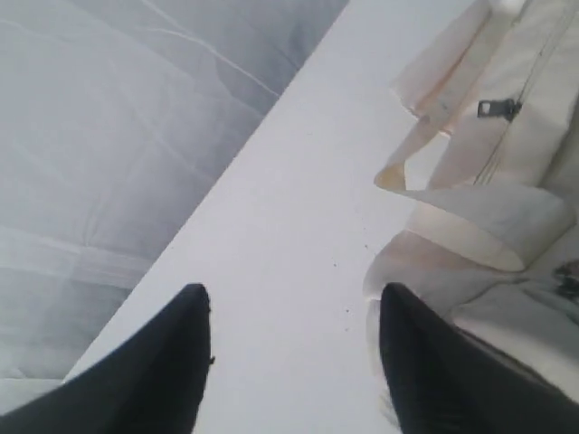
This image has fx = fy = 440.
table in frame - Yes.
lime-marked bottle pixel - Not in frame.
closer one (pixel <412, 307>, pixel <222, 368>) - Pixel <412, 307>.
